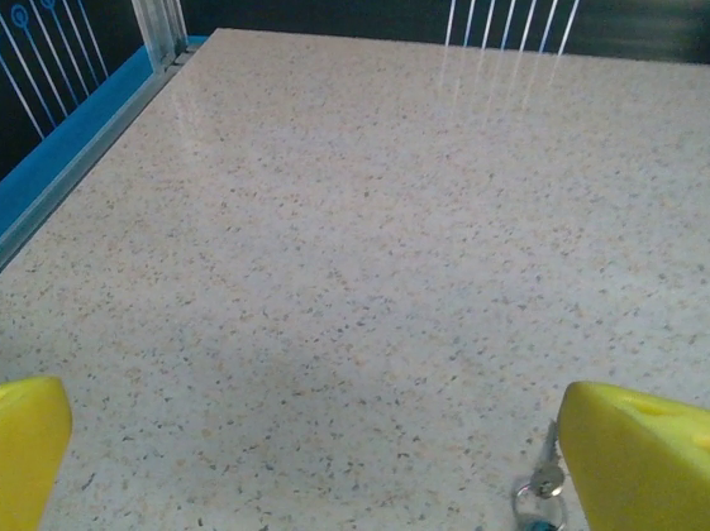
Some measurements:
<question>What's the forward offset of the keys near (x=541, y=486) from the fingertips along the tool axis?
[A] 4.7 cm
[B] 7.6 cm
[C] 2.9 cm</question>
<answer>B</answer>
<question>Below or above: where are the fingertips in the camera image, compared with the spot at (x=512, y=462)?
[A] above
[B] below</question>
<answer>A</answer>
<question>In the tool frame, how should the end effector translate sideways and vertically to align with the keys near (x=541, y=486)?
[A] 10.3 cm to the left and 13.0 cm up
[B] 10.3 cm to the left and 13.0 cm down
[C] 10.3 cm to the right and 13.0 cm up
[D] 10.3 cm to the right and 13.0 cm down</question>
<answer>D</answer>
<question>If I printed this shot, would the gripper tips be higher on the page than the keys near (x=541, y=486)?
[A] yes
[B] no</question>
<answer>A</answer>
